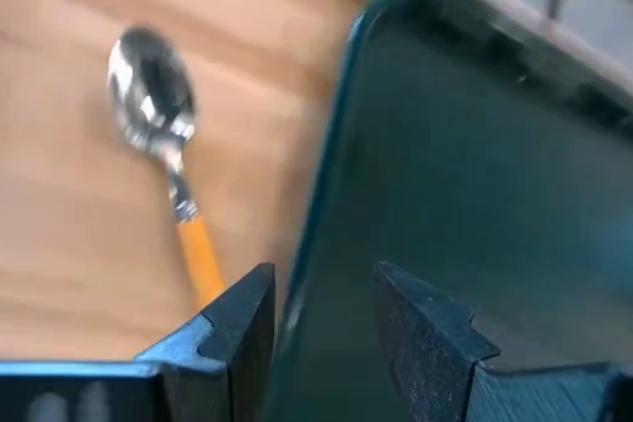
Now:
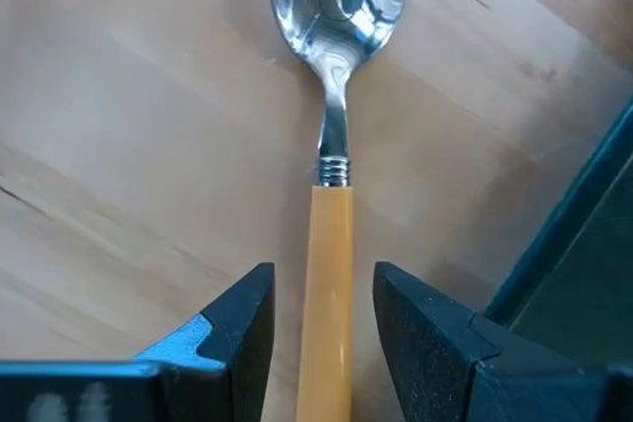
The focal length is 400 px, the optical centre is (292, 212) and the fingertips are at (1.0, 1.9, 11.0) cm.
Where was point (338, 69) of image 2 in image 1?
[171, 153]
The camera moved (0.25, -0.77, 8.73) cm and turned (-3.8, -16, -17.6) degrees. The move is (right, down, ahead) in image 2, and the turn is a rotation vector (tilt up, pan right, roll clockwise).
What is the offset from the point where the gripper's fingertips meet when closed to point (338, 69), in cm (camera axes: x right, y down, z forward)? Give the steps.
Same point in image 1: (171, 153)
Lens distortion: small
With the camera's turn undone = (171, 153) rotated by (3.8, 16, 17.6) degrees = (310, 112)
Disparity in y = 112 - 69 = 43 px
Pixels from centre = 112 - 212 = -100 px
Depth = (focal length * move down - pixels from centre * move ahead) / disparity = (400 * (-0.77) - (-100) * 8.73) / 43 = (-308 - (-873)) / 43 = 565 / 43 = 13.1 cm
Right of the camera = (x - centre x) * depth / focal length = (338 - 292) * 13.1 / 400 = 1.5 cm
Down from the camera = (y - centre y) * depth / focal length = (69 - 212) * 13.1 / 400 = -4.7 cm
From the fingertips = (right, down, depth) - fingertips = (1.5, -4.7, 13.1) - (1.0, 1.9, 11.0) = (0.5, -6.6, 2.1) cm
If I closed now, would that point be between the fingertips? no
